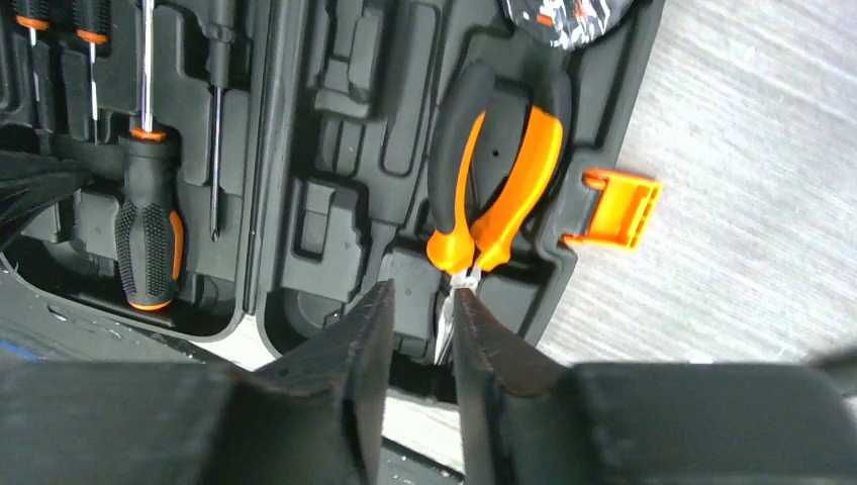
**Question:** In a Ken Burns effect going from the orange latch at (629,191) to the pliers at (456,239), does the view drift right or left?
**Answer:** left

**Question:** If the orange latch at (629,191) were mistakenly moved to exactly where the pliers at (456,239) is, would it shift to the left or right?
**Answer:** left

